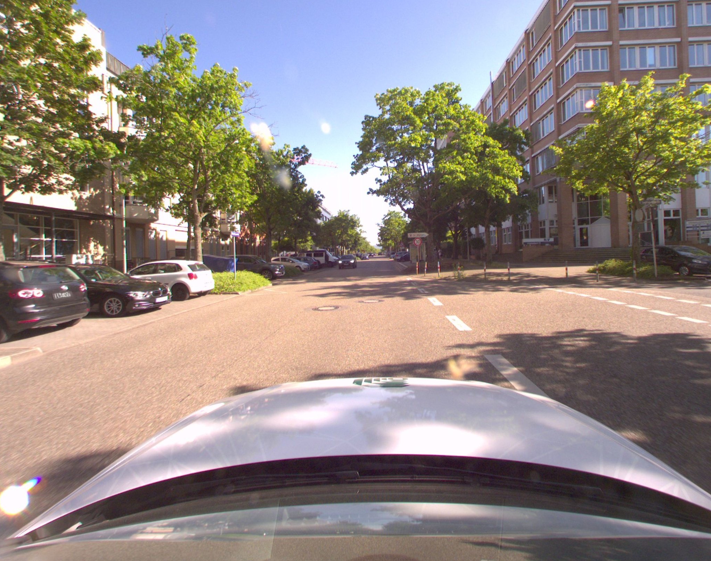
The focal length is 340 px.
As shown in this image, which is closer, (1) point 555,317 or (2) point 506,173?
(1) point 555,317

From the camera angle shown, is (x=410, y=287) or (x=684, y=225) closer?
(x=410, y=287)

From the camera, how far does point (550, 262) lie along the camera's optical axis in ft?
85.8

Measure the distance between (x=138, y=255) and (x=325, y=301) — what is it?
22.4m

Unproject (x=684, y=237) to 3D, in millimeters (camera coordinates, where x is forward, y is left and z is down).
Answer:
(25817, -27041, -3480)

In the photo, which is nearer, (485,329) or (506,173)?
(485,329)

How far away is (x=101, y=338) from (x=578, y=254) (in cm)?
2944

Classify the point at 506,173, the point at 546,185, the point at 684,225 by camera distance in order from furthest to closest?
1. the point at 546,185
2. the point at 684,225
3. the point at 506,173

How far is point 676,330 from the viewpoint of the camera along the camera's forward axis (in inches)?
217

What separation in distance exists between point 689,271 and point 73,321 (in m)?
22.3

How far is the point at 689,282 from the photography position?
12500 millimetres

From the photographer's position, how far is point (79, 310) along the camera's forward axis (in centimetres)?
818

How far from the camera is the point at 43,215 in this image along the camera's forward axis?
19090 millimetres

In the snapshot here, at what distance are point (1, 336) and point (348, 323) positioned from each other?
21.9 ft

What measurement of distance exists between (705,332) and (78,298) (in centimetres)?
1229

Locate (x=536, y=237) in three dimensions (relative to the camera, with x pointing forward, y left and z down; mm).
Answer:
(34438, -19327, -4546)

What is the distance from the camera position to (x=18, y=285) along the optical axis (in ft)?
23.4

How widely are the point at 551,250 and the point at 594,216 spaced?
7034 mm

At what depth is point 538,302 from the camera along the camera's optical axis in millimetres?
8754

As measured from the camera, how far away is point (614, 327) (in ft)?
19.6

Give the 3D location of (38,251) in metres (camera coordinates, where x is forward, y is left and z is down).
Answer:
(19.43, 17.17, -1.63)

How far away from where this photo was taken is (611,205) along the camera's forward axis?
86.8 feet

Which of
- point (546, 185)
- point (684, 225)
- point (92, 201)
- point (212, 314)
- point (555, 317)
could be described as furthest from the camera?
point (546, 185)
